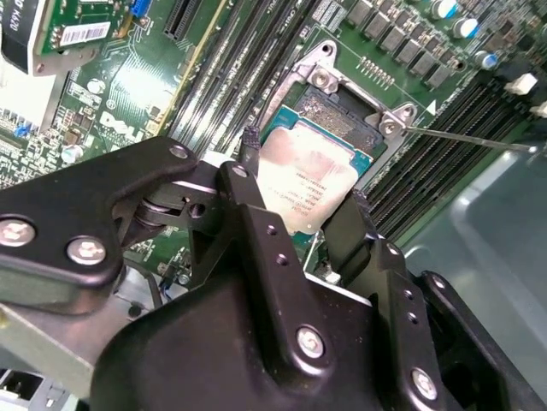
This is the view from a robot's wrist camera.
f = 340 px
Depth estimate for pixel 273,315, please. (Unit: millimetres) 63 millimetres.
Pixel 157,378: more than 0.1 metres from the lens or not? No.
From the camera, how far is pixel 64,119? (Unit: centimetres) 19.1 centimetres.
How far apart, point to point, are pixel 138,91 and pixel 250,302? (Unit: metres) 0.154 metres.
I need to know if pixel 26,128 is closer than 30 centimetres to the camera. Yes.
